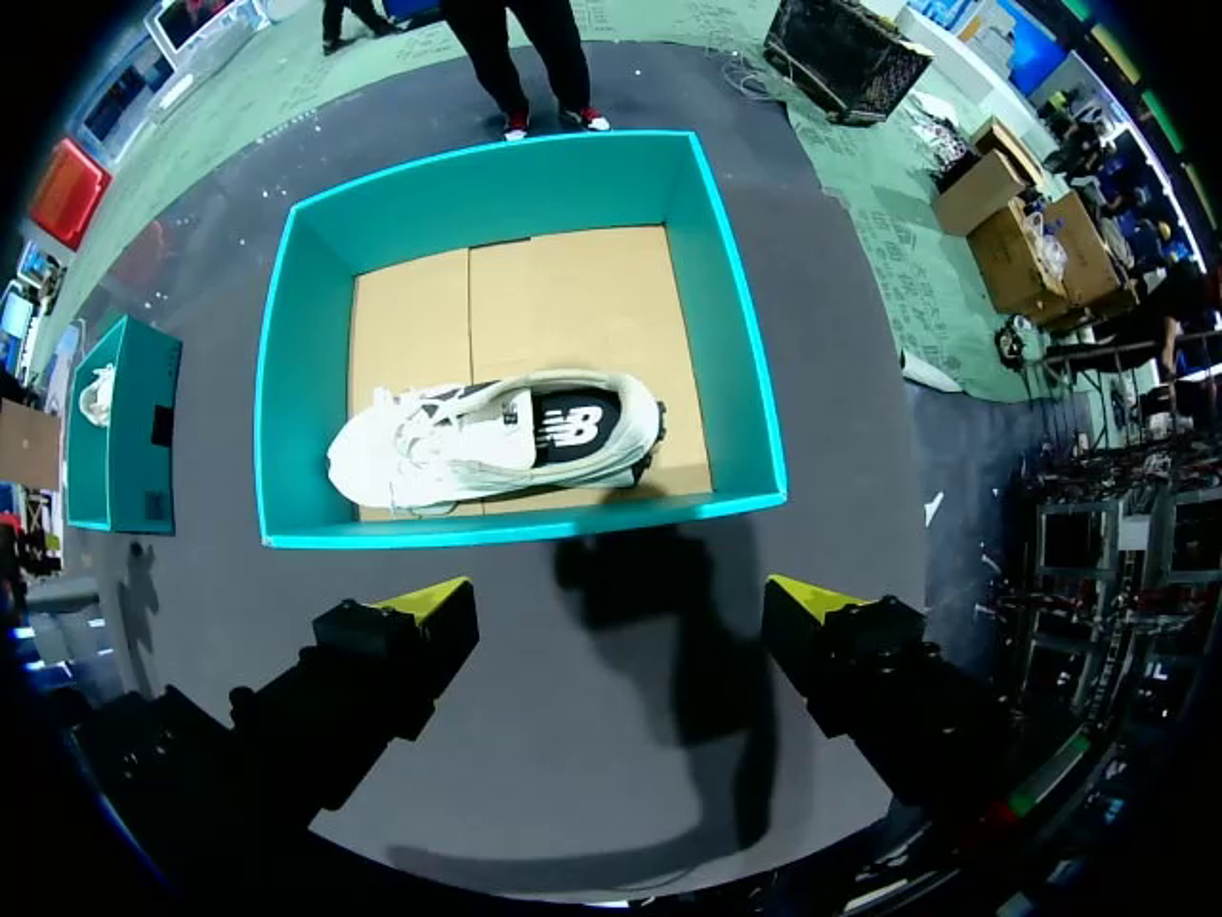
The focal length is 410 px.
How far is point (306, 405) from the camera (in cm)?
27.9
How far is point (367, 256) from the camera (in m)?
0.34
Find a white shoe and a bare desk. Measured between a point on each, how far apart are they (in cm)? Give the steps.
White shoe: pixel (499, 440), depth ≈ 27.1 cm
Bare desk: pixel (571, 763), depth ≈ 32.2 cm
Offset in the image plane ≈ 34.0 cm
Depth offset = 32.2 - 27.1 = 5.1 cm
Total distance = √(offset in the image plane² + depth offset²) = √(34.0² + 5.1²) = 34.4 cm
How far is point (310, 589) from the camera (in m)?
0.33
